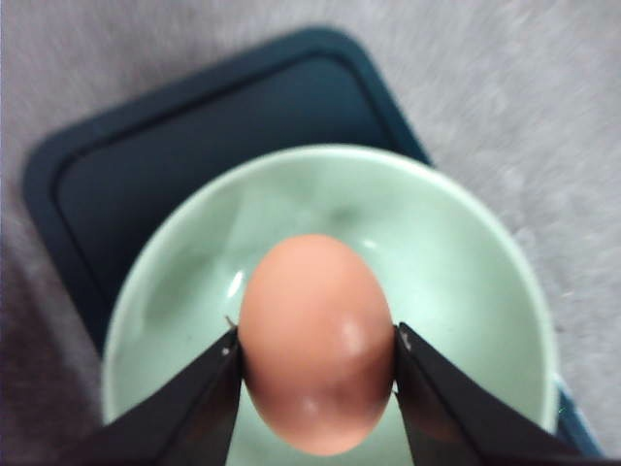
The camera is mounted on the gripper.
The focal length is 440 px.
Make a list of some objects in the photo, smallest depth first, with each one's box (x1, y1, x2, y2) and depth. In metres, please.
1. light green bowl: [103, 145, 558, 466], 0.169 m
2. dark blue tray: [23, 29, 430, 350], 0.189 m

